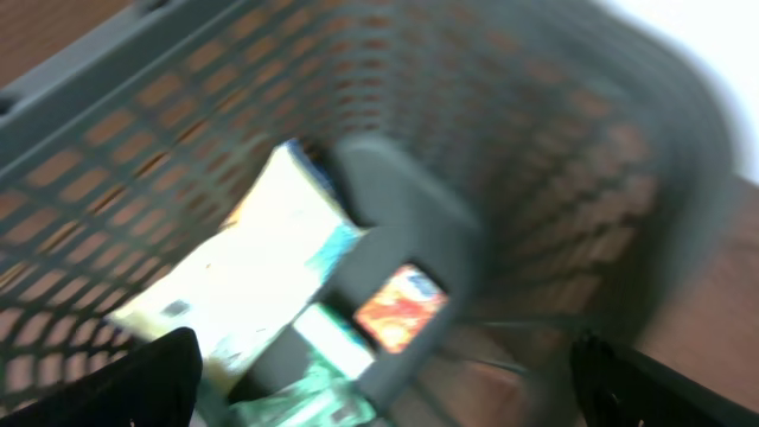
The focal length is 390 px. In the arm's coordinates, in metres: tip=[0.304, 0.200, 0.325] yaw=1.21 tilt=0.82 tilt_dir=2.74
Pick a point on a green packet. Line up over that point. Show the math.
Green packet: at (320, 402)
Going straight down, the gripper lands at: (366, 355)
Gap right in the picture ≈ -0.040 m
Gap up in the picture ≈ -0.040 m
Picture right, in the arm's axes = (cos(yaw), sin(yaw)) = (cos(1.21), sin(1.21)) = (0.353, 0.936)
Picture up, in the arm's axes = (-sin(yaw), cos(yaw)) = (-0.936, 0.353)
Move = gap right × picture right + gap up × picture up = -0.040 × (0.353, 0.936) + (-0.040) × (-0.936, 0.353) = (0.023, -0.052) m
Target = tip + move = (0.304, 0.200) + (0.023, -0.052) = (0.327, 0.148) m
Distance to move = √(0.023² + (-0.052)²) = 0.057 m
Lined up to begin with (within 0.02 m)? 0.057 ≥ 0.02, so no
